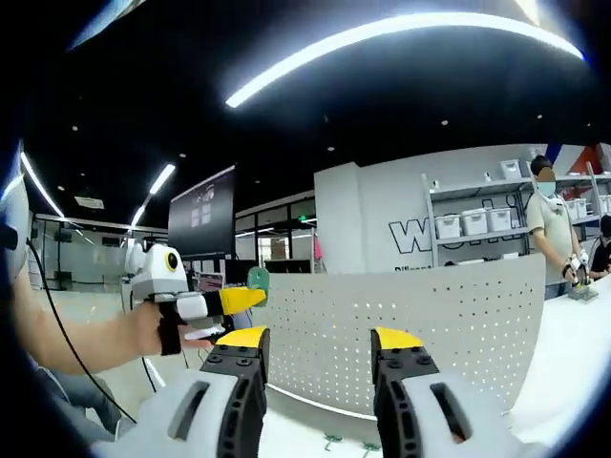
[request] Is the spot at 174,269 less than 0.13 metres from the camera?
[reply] No.
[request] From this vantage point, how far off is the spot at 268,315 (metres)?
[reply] 0.501 metres, roughly.
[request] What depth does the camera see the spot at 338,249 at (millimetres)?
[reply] 2936 millimetres or so.
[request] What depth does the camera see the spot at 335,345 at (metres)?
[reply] It's roughly 0.391 metres from the lens.
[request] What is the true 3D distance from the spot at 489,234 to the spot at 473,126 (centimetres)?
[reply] I get 144.9 centimetres.
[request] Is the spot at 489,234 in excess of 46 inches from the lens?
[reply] Yes.
